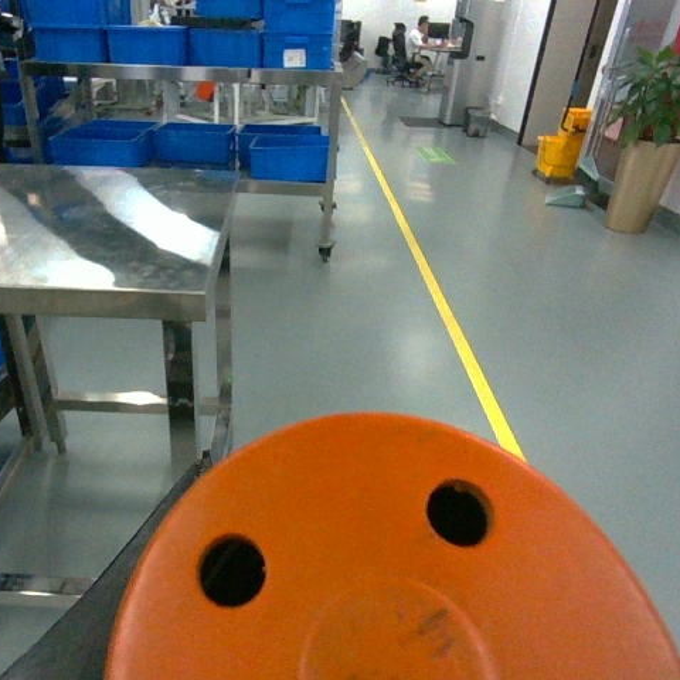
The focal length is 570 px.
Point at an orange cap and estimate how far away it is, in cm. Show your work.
Pixel: (393, 568)
Edge pixels: (148, 546), (614, 546)
Apparent size = 614 - 148 = 466 px
Actual size: about 5.7 cm
Depth = focal length * actual size / apparent size = 570 * 5.7 / 466 = 7.0 cm
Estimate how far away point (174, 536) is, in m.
0.074
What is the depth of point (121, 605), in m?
0.068
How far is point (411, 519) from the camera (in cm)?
7.3
